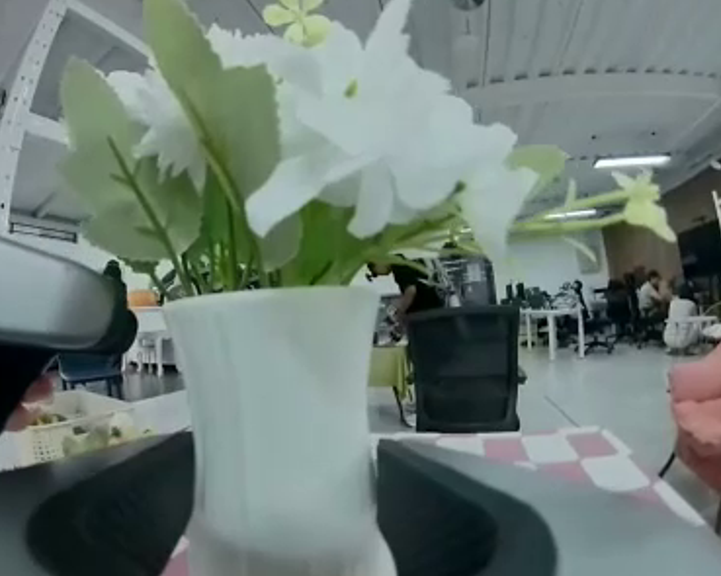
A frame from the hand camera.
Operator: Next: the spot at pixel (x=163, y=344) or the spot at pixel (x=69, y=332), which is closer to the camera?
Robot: the spot at pixel (x=69, y=332)
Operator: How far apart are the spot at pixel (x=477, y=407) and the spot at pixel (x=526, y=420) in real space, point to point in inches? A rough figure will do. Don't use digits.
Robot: fifty-four inches
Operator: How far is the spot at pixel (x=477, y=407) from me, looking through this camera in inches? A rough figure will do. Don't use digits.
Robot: fifty-one inches
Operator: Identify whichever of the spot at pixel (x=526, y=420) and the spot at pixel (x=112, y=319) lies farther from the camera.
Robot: the spot at pixel (x=526, y=420)
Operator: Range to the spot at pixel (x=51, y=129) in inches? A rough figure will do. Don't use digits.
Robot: fourteen inches
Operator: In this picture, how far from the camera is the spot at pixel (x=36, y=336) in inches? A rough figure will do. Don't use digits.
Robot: two inches
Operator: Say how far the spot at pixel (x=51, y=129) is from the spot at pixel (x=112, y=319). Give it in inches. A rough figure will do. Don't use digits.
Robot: twenty-eight inches
